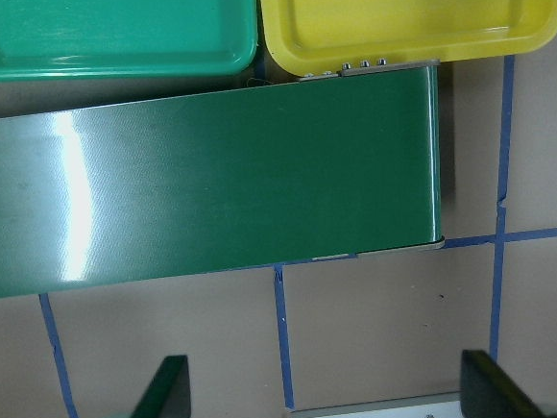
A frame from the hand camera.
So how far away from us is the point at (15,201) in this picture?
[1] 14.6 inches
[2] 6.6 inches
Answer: [1]
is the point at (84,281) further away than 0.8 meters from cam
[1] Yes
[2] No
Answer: [2]
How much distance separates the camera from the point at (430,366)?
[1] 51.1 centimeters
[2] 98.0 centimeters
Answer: [1]
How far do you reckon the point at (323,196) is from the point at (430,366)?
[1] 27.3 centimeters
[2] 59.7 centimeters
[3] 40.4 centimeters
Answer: [1]
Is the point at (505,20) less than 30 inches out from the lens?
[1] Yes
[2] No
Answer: [1]
